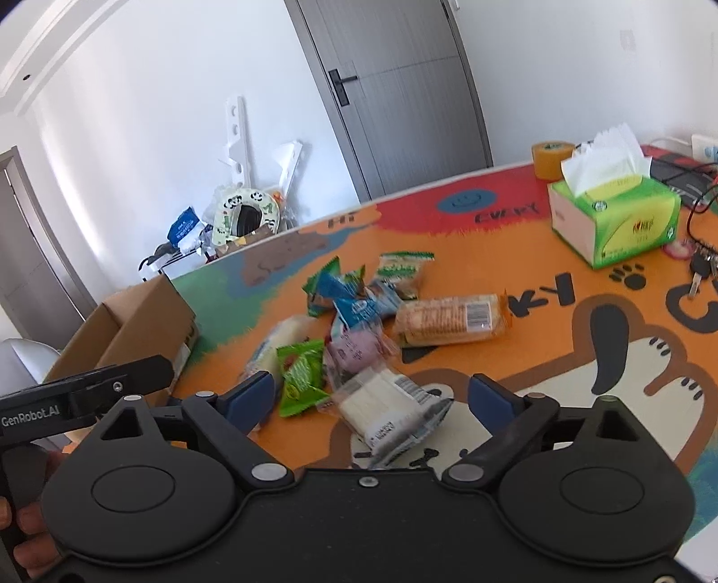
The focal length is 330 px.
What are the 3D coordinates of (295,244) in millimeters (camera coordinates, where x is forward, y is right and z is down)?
(576, -128, -91)

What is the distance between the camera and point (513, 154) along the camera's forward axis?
4.989ft

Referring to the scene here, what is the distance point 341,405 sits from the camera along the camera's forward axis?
227 mm

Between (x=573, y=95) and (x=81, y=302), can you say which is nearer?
(x=573, y=95)

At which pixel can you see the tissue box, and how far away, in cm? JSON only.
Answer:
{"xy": [615, 220], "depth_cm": 24.2}

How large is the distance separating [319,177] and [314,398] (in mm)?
1889

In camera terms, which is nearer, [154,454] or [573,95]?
[154,454]

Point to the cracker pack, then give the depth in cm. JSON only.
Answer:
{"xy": [453, 319], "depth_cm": 26.0}

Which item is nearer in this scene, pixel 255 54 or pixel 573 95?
pixel 573 95

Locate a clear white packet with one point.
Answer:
(386, 413)

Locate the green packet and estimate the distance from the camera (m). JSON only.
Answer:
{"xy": [301, 377], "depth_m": 0.258}

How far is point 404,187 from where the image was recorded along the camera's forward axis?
200.4 cm

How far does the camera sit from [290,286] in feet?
1.473

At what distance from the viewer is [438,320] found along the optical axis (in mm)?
265

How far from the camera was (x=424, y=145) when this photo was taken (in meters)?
1.857

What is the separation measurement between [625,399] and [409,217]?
1.326 ft

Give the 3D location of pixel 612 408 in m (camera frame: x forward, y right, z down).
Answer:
(0.071, 0.067, 0.031)

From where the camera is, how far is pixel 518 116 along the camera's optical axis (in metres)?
1.273

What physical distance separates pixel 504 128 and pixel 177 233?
2086 millimetres

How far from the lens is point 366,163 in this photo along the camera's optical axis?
1.912m

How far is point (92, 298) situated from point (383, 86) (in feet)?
9.319
